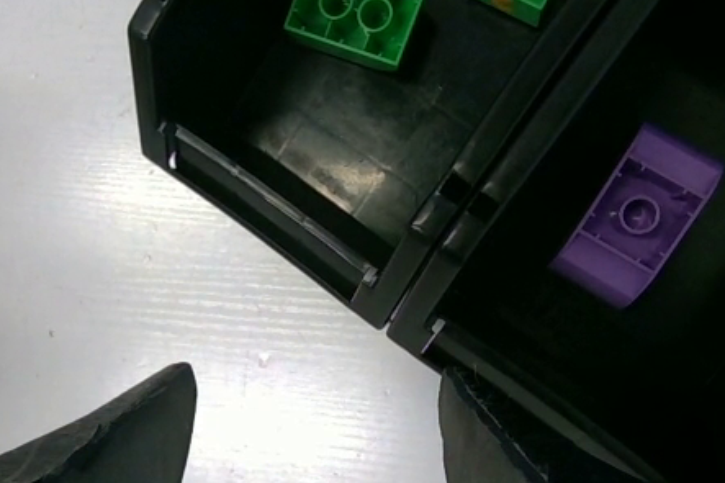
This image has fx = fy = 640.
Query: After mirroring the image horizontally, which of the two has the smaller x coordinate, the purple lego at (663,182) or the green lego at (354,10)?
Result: The purple lego.
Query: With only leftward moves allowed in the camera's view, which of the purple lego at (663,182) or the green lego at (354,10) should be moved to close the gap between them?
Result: The purple lego.
